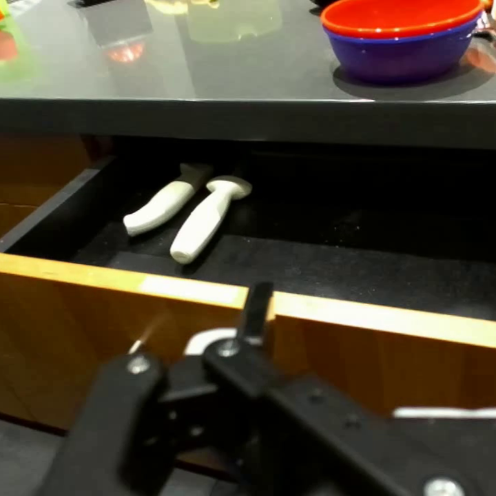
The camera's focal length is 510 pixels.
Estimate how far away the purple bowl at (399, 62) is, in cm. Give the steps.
Real size ≈ 10.9 cm
Edge pixels: (338, 58), (467, 47)
Size in pixels = √((467 - 338)² + (58 - 47)²) = 129 px
Distance = focal length · real size / size in pixels = 510 · 10.9 / 129 = 43.1 cm
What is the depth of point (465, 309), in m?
0.391
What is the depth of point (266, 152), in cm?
53.8
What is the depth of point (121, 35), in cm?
69.5
